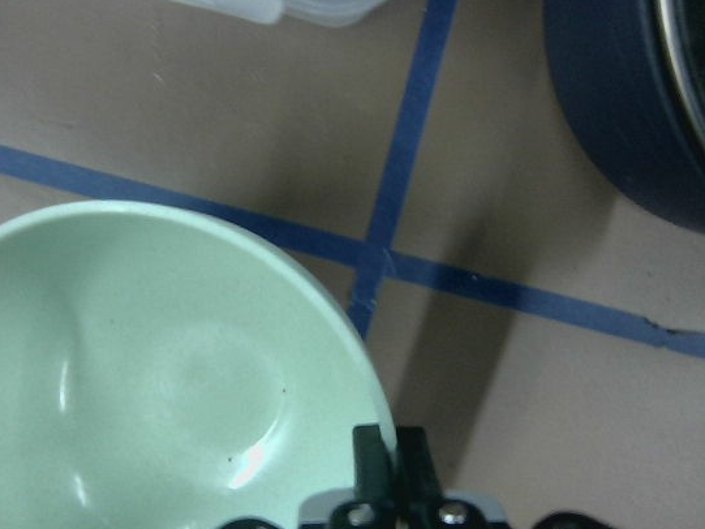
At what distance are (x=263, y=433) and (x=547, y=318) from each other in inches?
4.36

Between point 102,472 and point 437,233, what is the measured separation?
0.454ft

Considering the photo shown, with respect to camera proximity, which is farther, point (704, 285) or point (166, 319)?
point (704, 285)

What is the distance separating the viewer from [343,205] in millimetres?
217

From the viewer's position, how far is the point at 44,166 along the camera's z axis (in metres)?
0.213

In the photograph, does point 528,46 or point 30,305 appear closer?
point 30,305

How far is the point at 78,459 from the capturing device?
0.639 feet

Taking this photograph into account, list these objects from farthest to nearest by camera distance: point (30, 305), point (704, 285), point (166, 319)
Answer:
point (704, 285) → point (166, 319) → point (30, 305)

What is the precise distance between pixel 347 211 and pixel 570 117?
0.272 ft

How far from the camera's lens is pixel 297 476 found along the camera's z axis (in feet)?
0.638

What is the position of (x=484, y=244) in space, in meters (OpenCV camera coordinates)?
(0.048, -0.007, 0.221)

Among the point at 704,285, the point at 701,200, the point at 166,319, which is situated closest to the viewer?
the point at 701,200

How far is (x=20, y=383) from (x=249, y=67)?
0.409ft

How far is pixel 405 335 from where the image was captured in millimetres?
227

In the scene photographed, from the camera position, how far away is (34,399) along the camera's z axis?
7.29 inches

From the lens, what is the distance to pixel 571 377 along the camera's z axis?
23.1cm

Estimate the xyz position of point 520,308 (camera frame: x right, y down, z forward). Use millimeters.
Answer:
(62, 16, 226)

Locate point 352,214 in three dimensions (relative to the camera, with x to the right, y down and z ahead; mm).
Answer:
(0, -18, 218)

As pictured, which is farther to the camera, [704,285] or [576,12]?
[704,285]

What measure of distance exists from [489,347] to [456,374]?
16 millimetres

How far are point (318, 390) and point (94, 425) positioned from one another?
0.075m

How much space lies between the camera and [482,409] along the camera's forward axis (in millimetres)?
233

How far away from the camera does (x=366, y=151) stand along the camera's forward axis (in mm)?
213
